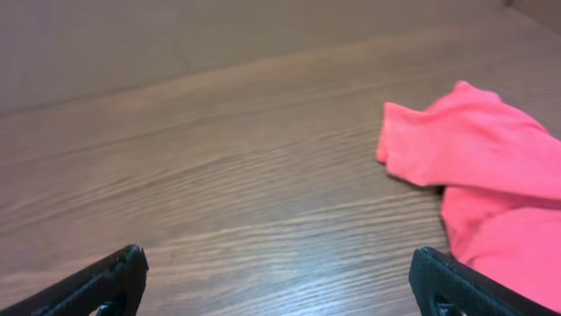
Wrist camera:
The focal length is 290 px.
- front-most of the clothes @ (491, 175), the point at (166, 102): clothes @ (491, 175)
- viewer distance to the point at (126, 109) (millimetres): 547
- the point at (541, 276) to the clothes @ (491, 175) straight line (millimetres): 102
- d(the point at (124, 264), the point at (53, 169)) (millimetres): 508
